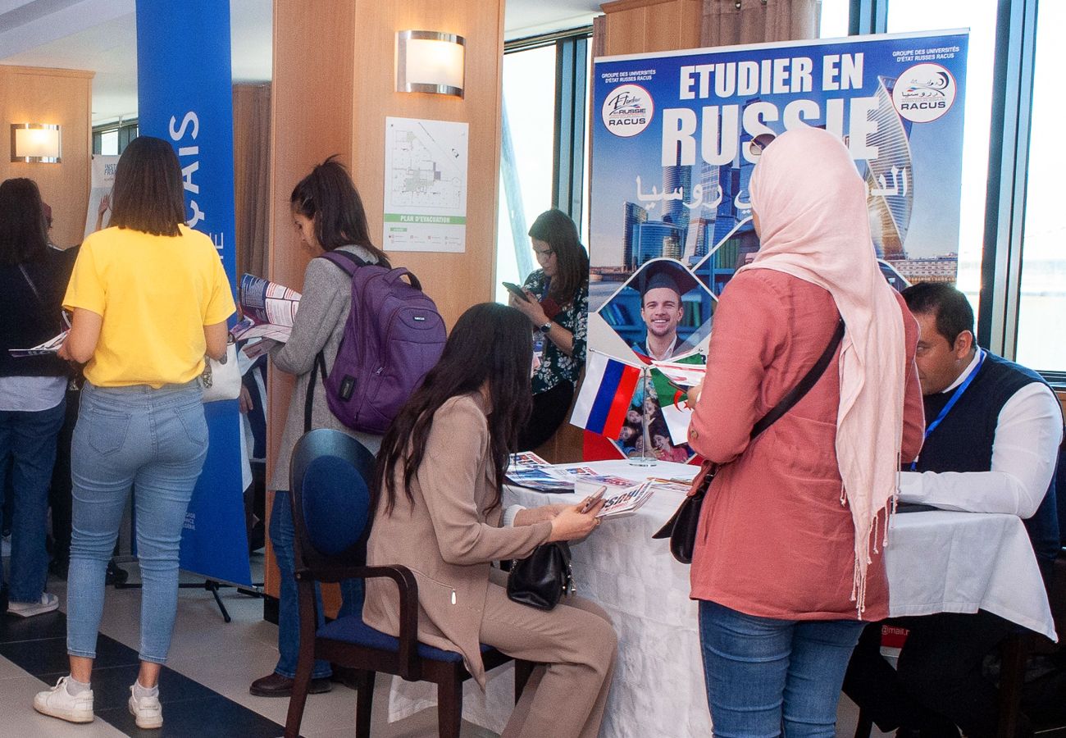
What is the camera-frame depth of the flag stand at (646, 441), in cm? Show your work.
Edges: (642, 369), (649, 467)
Real size across the view ≈ 24.9 cm
Size in pixels = √((649 − 642)² + (467 − 369)²) = 98 px
Focal length ≈ 1140 px
Distance = focal length × real size / size in pixels = 1140 × 24.9 / 98 = 289.7 cm
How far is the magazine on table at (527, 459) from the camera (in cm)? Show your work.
Edges: (510, 460), (551, 465)
Real size across the view ≈ 11.1 cm
Size in pixels = √((551 − 510)² + (465 − 460)²) = 41 px
Distance = focal length × real size / size in pixels = 1140 × 11.1 / 41 = 308.6 cm
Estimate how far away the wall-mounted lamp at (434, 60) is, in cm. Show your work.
Edges: (395, 64), (464, 64)
Real size across the view ≈ 22.5 cm
Size in pixels = 464 − 395 = 69 px
Distance = focal length × real size / size in pixels = 1140 × 22.5 / 69 = 371.7 cm
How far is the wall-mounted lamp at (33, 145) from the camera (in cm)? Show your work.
Edges: (11, 143), (61, 143)
Real size across the view ≈ 32.2 cm
Size in pixels = 61 − 11 = 50 px
Distance = focal length × real size / size in pixels = 1140 × 32.2 / 50 = 734.2 cm
